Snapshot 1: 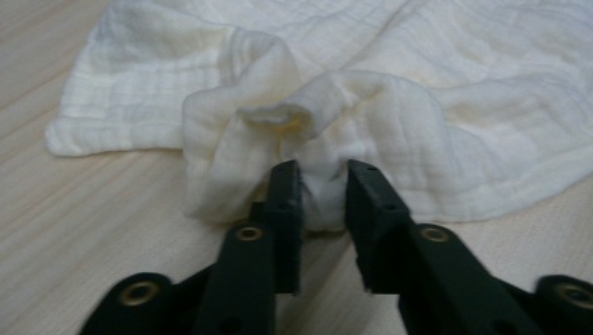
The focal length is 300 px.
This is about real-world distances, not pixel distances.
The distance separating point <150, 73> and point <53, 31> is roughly seven centimetres.
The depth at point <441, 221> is ten centimetres.
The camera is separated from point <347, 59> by fourteen centimetres.
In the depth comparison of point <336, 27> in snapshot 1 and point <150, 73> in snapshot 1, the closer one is point <150, 73> in snapshot 1.
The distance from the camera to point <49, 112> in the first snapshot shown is thirteen centimetres.
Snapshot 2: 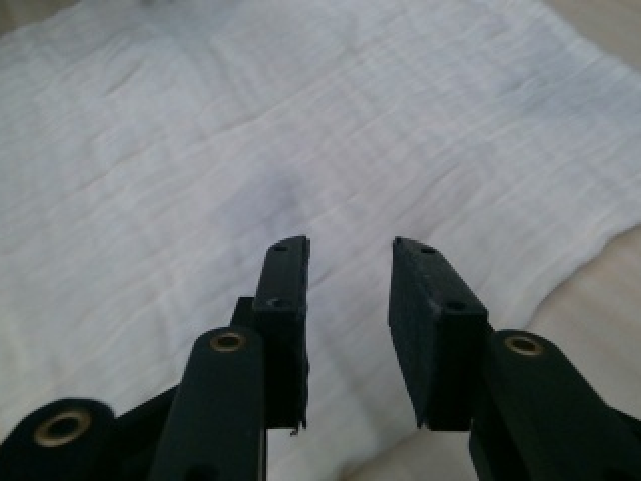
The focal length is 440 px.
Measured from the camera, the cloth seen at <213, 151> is nineteen centimetres away.
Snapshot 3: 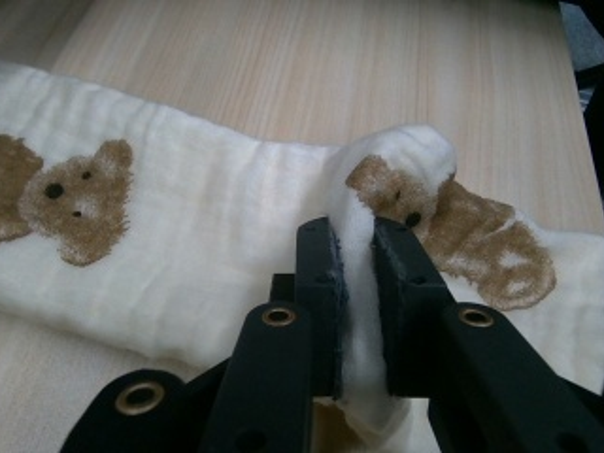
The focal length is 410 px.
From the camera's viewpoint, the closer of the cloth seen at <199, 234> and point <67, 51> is the cloth seen at <199, 234>.
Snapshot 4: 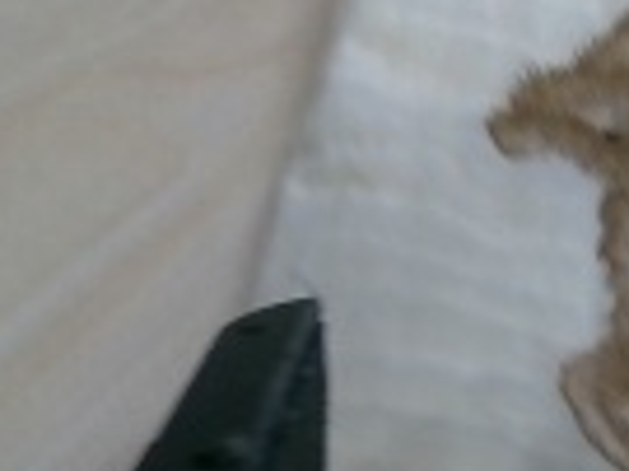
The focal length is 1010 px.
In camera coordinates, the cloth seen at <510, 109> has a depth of seventeen centimetres.
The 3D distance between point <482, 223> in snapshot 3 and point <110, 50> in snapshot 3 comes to sixteen centimetres.
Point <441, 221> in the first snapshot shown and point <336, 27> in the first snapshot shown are ten centimetres apart.
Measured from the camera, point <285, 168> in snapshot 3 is fourteen centimetres away.
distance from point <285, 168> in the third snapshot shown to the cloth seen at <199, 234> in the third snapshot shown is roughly four centimetres
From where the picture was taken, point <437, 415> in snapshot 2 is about eight centimetres away.
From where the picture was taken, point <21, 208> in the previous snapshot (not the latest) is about eleven centimetres away.
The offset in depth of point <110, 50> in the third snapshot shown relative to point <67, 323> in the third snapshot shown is six centimetres.
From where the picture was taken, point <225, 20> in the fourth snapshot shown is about nineteen centimetres away.
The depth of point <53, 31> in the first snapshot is fifteen centimetres.
